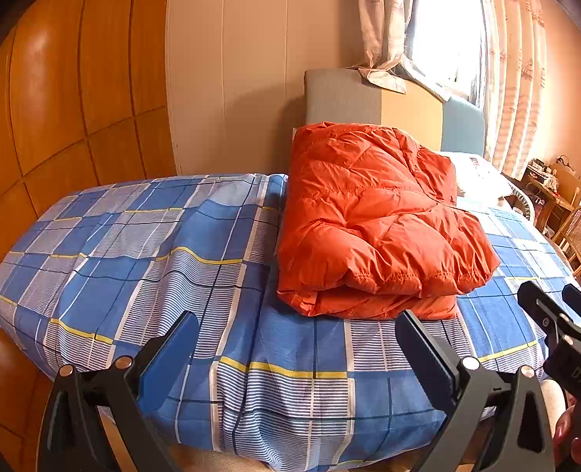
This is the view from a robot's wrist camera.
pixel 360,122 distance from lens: 42.0 in
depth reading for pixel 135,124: 40.8 in
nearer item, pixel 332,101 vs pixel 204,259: Pixel 204,259
